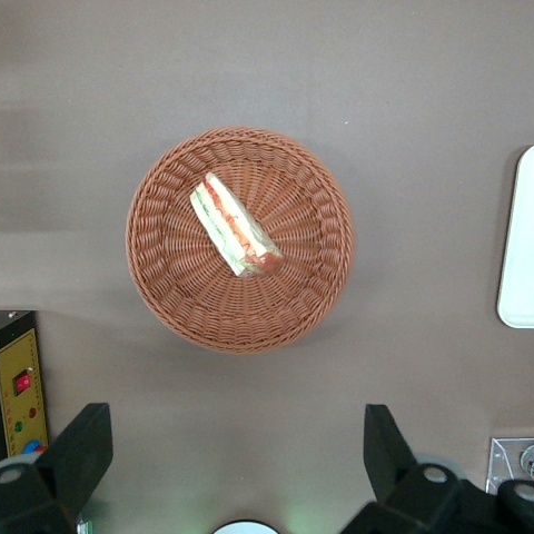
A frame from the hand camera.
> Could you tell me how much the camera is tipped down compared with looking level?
Approx. 79 deg.
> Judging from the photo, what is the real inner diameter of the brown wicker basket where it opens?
Approx. 273mm.
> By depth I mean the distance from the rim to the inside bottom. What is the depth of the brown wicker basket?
Approx. 44mm.
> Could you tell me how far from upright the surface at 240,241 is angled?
Approx. 50 deg.
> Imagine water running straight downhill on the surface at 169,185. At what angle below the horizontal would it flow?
Approx. 57 deg.
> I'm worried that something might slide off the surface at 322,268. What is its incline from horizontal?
Approx. 51 deg.
